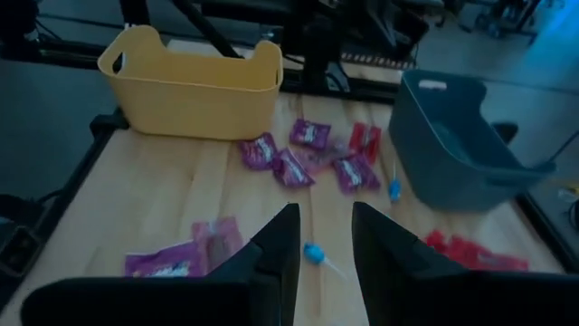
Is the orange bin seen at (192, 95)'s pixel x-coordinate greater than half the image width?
no
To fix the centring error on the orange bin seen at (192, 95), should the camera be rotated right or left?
left
